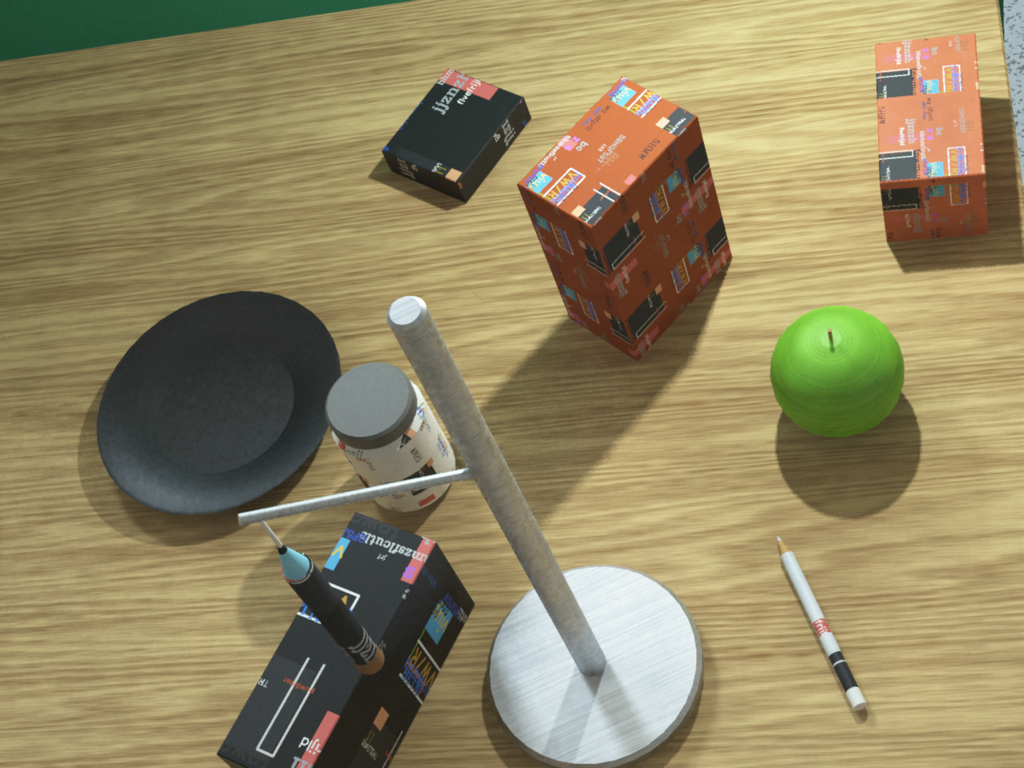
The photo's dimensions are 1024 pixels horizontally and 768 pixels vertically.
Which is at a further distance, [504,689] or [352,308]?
[352,308]

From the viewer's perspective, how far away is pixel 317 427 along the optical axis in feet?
4.08

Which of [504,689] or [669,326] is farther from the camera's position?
[669,326]

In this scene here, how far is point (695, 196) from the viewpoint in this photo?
117.1 cm

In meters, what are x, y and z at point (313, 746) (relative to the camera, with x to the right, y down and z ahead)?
(-0.114, 0.209, 1.032)

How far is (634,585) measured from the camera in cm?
112.2

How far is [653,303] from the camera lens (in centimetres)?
120.0

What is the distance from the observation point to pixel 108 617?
4.011 feet

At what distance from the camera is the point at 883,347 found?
3.633 ft

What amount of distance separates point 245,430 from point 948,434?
485 millimetres

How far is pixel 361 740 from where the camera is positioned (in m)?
1.07

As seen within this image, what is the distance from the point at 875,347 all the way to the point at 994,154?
225 mm

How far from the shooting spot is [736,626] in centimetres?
110.6

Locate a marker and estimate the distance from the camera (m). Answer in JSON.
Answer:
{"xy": [330, 610], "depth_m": 0.934}

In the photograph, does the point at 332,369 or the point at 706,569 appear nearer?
the point at 706,569

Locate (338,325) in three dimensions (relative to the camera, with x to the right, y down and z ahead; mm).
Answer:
(-127, -43, 1305)

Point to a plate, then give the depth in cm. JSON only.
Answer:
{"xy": [218, 403], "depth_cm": 129.0}

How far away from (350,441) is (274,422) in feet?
0.50

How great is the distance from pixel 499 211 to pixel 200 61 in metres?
0.33
